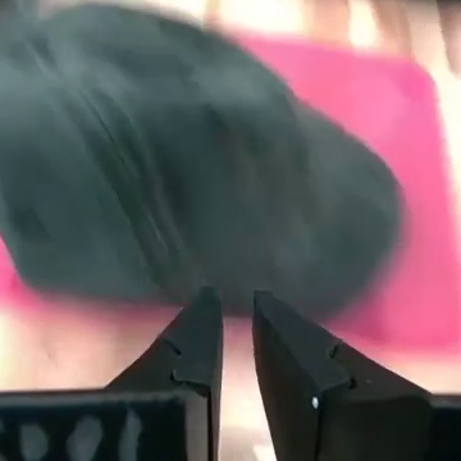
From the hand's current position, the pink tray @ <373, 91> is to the right.
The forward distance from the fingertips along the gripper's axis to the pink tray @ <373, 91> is 26.3 centimeters.
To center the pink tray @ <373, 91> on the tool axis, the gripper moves 12.8 centimeters to the right and 5.0 centimeters up.
